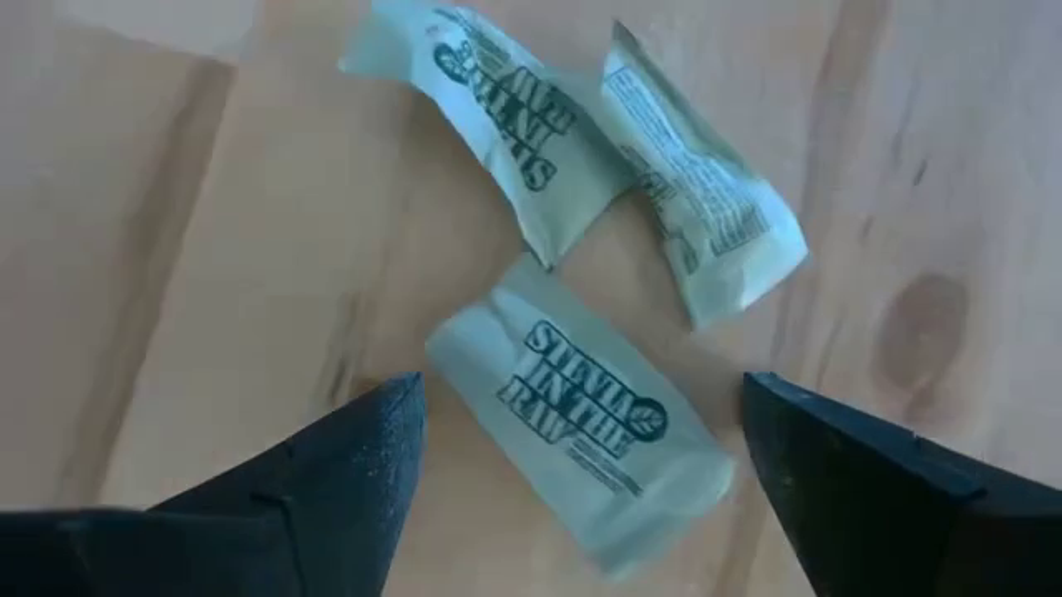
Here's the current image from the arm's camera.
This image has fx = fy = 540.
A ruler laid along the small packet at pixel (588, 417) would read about 0.056m.
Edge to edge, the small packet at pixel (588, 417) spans 0.030m.
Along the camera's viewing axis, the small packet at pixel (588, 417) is 0.098m out.
